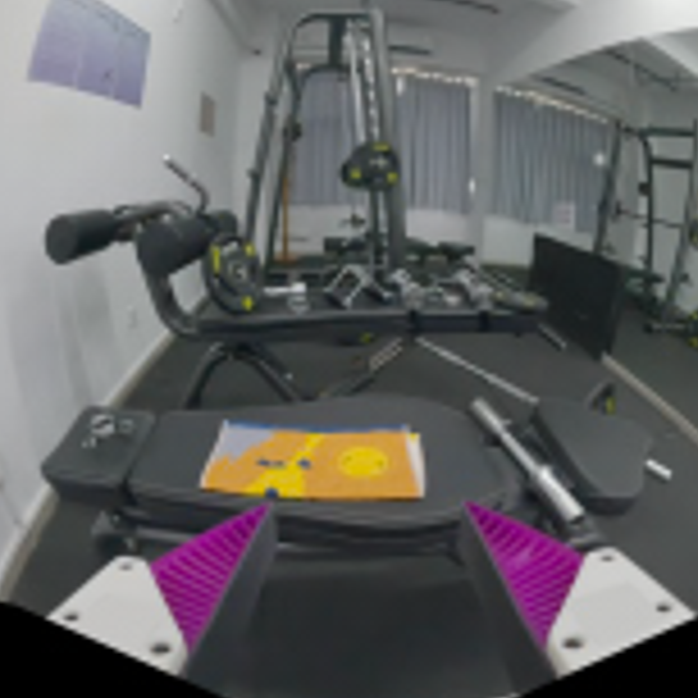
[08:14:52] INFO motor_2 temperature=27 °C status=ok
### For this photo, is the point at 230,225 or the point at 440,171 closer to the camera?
the point at 230,225

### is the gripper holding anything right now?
no, the gripper's jaws are open and empty.

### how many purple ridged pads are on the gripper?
two

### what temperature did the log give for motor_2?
27 °C

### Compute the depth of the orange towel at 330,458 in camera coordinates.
approximately 2.2 feet

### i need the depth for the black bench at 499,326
approximately 4.1 feet

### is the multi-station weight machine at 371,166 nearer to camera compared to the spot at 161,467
no

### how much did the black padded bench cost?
can't tell from the photo

